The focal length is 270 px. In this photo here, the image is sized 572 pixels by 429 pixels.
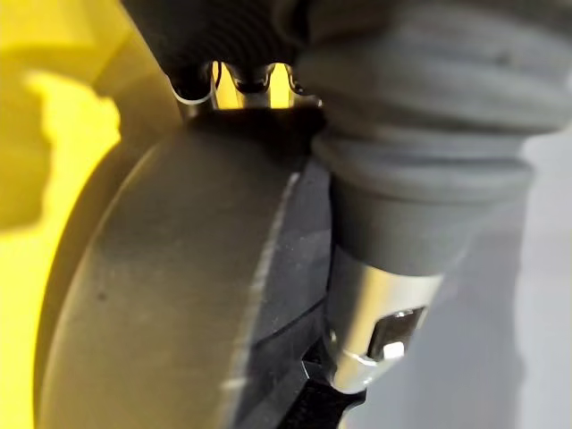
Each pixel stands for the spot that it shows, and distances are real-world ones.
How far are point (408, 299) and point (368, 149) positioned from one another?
0.139 ft

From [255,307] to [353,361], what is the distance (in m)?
0.039

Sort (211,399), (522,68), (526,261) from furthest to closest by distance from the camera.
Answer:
(526,261)
(211,399)
(522,68)

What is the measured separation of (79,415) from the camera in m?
0.095

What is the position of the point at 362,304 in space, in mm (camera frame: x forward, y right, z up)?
(79, 20, -24)

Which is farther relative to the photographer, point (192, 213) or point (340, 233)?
point (192, 213)

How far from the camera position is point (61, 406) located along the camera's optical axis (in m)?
0.099

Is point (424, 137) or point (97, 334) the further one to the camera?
point (97, 334)

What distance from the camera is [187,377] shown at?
2.52 inches

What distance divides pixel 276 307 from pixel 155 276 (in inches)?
1.71

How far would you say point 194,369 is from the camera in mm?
65

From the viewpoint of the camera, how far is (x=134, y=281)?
3.50 inches

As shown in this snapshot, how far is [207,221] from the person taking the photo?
0.335 feet

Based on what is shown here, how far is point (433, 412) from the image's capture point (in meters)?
0.503

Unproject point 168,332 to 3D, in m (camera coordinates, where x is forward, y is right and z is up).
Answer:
(0.071, -0.033, -0.029)

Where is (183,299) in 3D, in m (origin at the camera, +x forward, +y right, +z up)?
(0.083, -0.034, -0.024)

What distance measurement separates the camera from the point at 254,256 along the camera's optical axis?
0.091m

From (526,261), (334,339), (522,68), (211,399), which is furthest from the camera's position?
(526,261)

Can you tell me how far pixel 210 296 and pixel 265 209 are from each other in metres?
0.032

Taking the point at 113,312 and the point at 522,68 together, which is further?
the point at 113,312

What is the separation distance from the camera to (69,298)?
101 millimetres

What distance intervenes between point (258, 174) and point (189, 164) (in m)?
0.030

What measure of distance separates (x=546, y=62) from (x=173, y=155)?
0.100 metres
